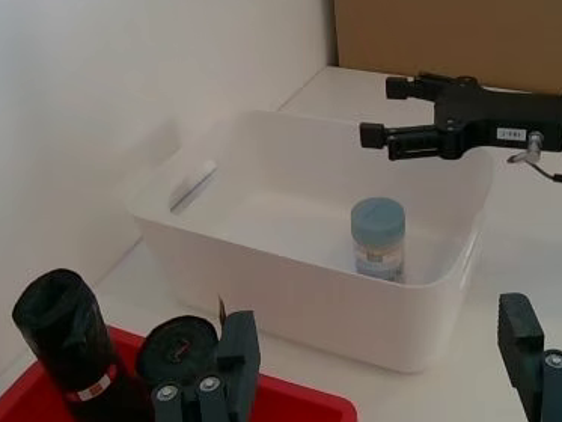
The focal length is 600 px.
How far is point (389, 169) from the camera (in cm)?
61.4
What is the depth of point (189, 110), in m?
0.696
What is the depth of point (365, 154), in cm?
61.8
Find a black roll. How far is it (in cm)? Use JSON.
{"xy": [58, 317], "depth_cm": 35.3}
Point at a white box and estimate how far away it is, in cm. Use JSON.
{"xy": [246, 214], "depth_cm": 67.0}
